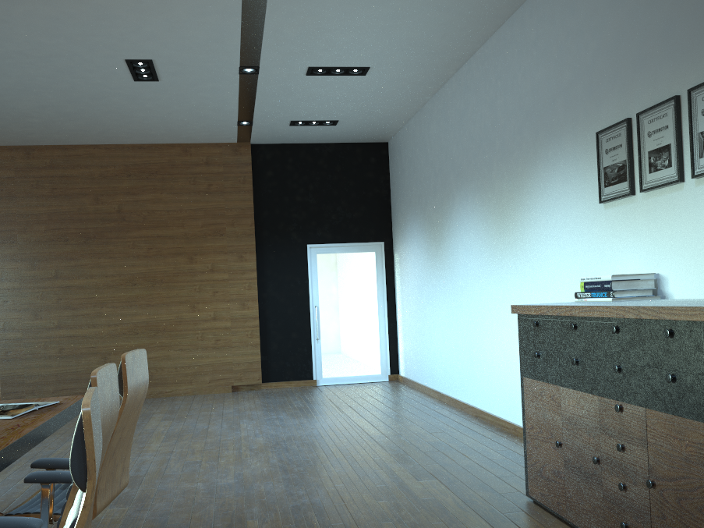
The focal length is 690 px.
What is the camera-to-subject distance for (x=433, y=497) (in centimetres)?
444

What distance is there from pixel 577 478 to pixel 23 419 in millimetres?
2887

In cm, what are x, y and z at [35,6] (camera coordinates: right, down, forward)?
(-247, -201, 544)

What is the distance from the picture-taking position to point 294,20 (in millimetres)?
5999

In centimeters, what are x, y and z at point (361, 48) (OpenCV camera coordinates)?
(9, -207, 676)

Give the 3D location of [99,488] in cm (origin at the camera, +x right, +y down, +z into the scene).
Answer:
(-114, 101, 305)

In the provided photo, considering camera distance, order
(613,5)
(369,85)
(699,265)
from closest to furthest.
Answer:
(699,265), (613,5), (369,85)

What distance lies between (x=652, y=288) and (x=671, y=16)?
1.55 metres

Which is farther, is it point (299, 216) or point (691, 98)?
point (299, 216)

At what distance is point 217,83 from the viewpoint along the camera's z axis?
7.57m

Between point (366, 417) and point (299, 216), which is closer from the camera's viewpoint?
point (366, 417)

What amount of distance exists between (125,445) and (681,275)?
317cm

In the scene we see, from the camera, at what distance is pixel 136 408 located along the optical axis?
3.37m

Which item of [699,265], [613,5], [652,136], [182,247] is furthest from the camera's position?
[182,247]

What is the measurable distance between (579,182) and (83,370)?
7559 millimetres

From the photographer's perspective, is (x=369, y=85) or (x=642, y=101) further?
(x=369, y=85)

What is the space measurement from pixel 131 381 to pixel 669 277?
3.05 meters

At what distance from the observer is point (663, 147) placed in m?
4.07

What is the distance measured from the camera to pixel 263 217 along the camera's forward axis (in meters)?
10.5

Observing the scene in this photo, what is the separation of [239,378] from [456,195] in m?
4.46

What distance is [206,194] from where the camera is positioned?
403 inches

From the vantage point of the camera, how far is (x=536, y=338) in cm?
413

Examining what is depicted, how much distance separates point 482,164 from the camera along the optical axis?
6936mm
